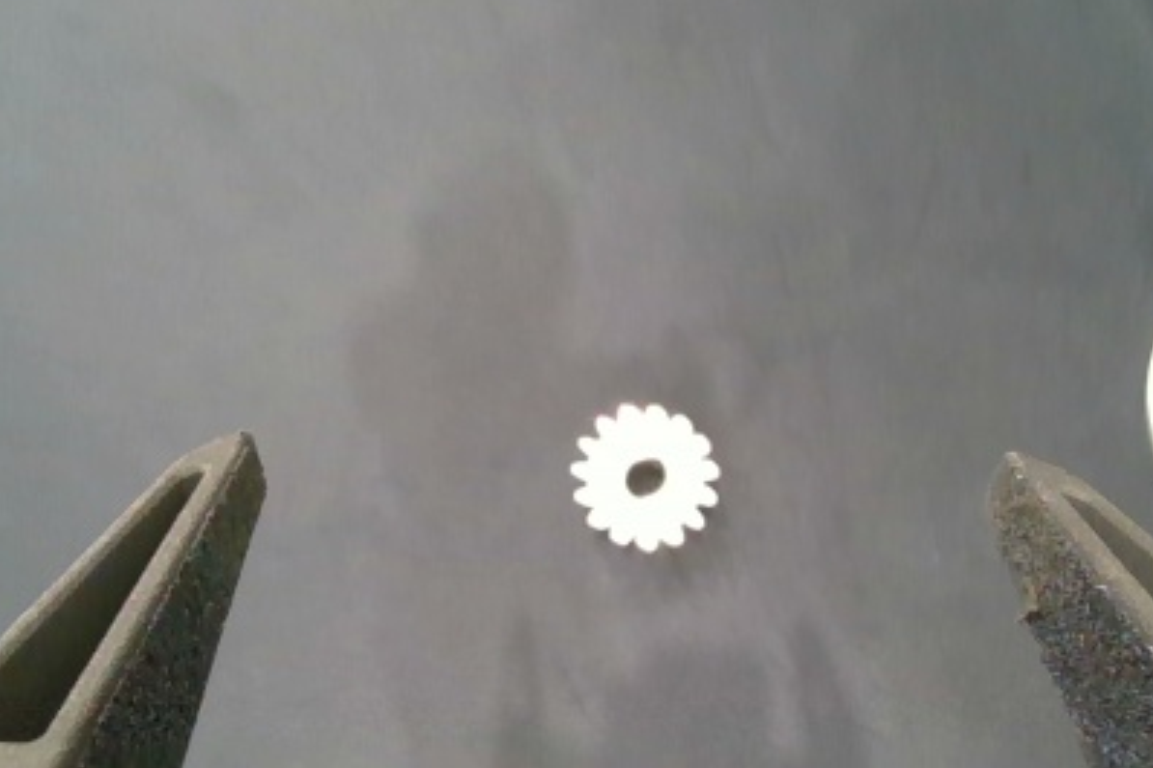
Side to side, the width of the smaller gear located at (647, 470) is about 1.9 inches.
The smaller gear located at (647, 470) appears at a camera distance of 13.6 inches.
